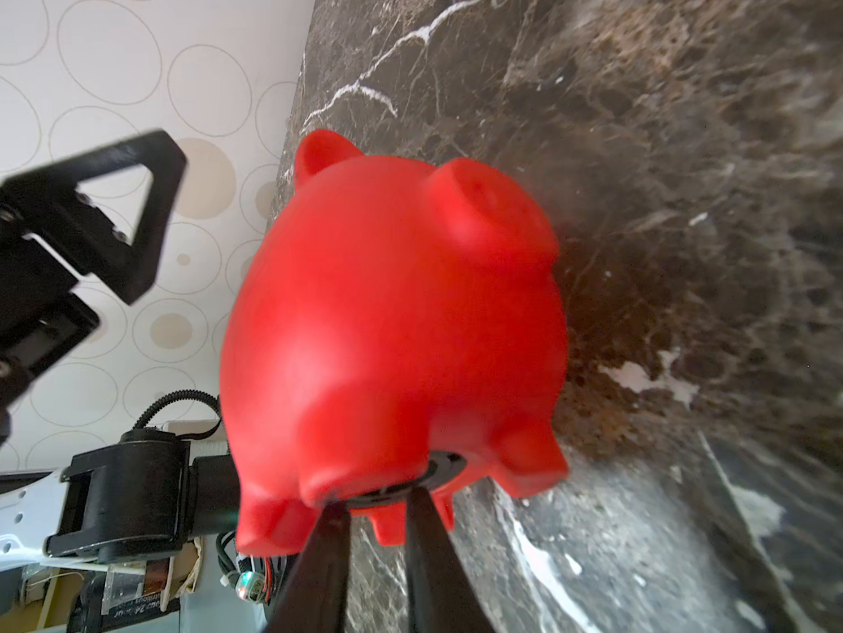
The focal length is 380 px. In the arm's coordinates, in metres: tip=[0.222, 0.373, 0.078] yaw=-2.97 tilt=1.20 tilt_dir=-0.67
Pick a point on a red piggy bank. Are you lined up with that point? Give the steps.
Red piggy bank: pixel (396, 344)
Where the gripper would land if lowered vertically: (552, 488)
Gap right in the picture ≈ 0.027 m (measured parallel to the ground, though from here the point appears left of the landing spot)
Gap up in the picture ≈ 0.034 m
Picture right, in the arm's axes = (cos(yaw), sin(yaw)) = (cos(-2.97), sin(-2.97)) = (-0.985, -0.171)
Picture up, in the arm's axes = (-sin(yaw), cos(yaw)) = (0.171, -0.985)
Move = gap right × picture right + gap up × picture up = 0.027 × (-0.985, -0.171) + 0.034 × (0.171, -0.985) = (-0.021, -0.038) m
Goal = tip + move = (0.222, 0.373) + (-0.021, -0.038) = (0.201, 0.335) m
Distance to move = √((-0.021)² + (-0.038)²) = 0.043 m
Lined up (within 0.02 m)? 0.043 ≥ 0.02, so no
